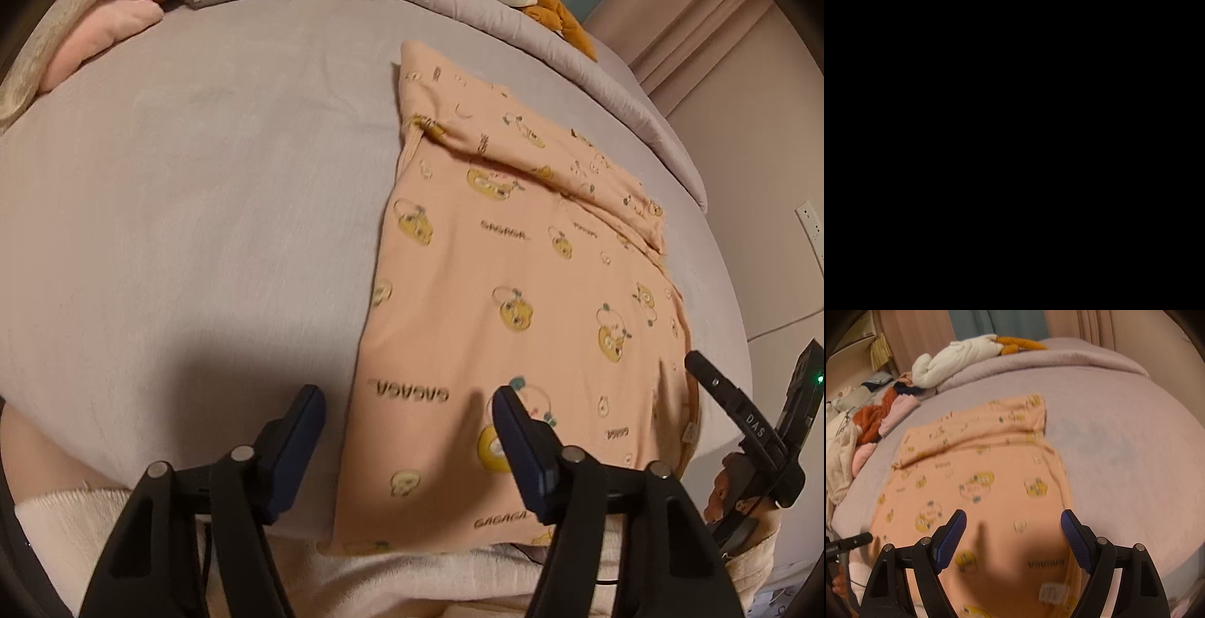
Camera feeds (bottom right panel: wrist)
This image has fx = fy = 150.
### Work out how far the rolled lilac duvet at (1063, 362) is from the camera's viewpoint. I need it in cm. Tell me briefly.
In camera coordinates, the rolled lilac duvet at (1063, 362) has a depth of 47.0 cm.

### Work out how far the point at (1138, 474) is from the camera's viewpoint. I need it in cm. Tell me briefly.
In camera coordinates, the point at (1138, 474) has a depth of 13.9 cm.

### Work out how far the point at (1109, 367) is from the camera's viewpoint. I need it in cm. Tell me briefly.
In camera coordinates, the point at (1109, 367) has a depth of 42.9 cm.

### Work out how far the point at (912, 389) is from the camera's viewpoint. I need it in cm. Tell me briefly.
In camera coordinates, the point at (912, 389) has a depth of 56.1 cm.

### Work out how far the point at (1039, 404) is from the camera's viewpoint. I need it in cm. Tell me briefly.
In camera coordinates, the point at (1039, 404) has a depth of 25.0 cm.

### Work out how far the point at (1028, 404) is from the camera's viewpoint. I need it in cm. Tell me briefly.
In camera coordinates, the point at (1028, 404) has a depth of 26.0 cm.

